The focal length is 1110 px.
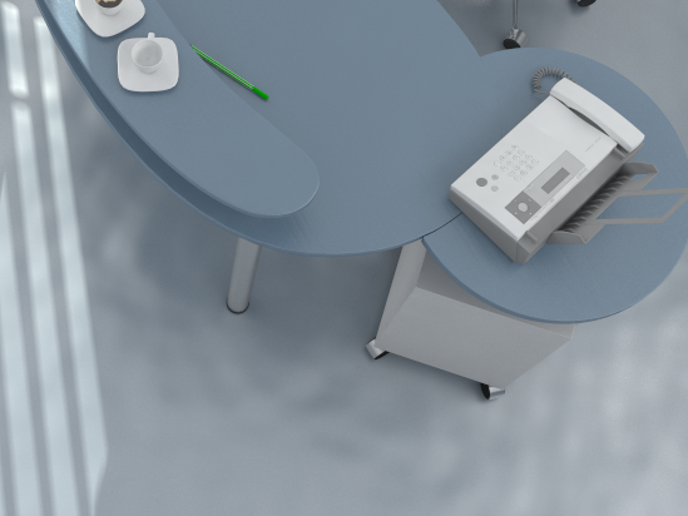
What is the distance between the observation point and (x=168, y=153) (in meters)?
2.11

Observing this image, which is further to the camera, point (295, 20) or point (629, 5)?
point (629, 5)

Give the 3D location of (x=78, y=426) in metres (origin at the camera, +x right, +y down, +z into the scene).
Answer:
(-0.68, 0.43, 2.80)

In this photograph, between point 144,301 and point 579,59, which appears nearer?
point 579,59

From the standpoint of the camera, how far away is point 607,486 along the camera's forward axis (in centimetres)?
296

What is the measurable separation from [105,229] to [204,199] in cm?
83

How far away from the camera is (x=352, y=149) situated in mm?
2323

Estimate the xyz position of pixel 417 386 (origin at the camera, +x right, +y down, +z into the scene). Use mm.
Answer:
(193, 338, 2969)

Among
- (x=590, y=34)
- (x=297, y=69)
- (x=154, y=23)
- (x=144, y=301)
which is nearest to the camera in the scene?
(x=154, y=23)

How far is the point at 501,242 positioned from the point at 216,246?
99 centimetres

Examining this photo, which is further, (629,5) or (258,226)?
(629,5)

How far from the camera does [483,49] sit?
332cm

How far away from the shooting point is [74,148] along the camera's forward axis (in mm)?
3039

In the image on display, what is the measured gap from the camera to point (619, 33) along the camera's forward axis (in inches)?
134

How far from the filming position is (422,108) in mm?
2377

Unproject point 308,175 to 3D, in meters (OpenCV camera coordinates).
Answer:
(-0.07, -0.16, 2.14)

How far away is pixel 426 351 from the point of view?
9.23 feet

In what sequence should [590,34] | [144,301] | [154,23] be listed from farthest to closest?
[590,34] > [144,301] > [154,23]

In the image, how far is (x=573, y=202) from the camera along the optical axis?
227 centimetres

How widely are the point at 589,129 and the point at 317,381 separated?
1.02m

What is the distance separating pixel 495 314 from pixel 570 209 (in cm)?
30

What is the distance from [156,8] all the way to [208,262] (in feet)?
3.09

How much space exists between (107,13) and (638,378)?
1.75m
